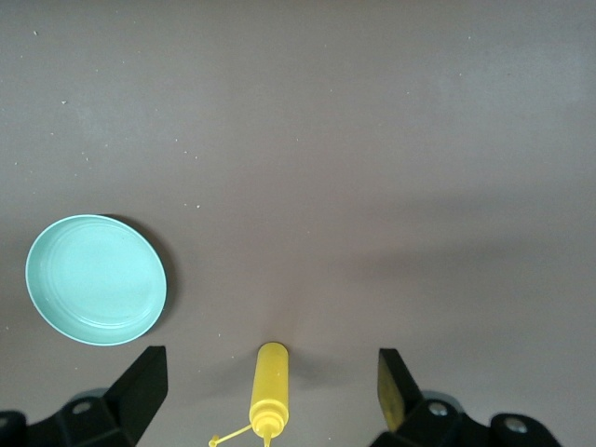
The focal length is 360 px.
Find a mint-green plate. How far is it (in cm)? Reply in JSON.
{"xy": [94, 274], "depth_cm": 53.0}
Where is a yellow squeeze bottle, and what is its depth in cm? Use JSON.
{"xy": [267, 414], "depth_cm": 40.7}
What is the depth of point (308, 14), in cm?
46.0
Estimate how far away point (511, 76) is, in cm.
47.8
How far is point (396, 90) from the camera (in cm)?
48.1
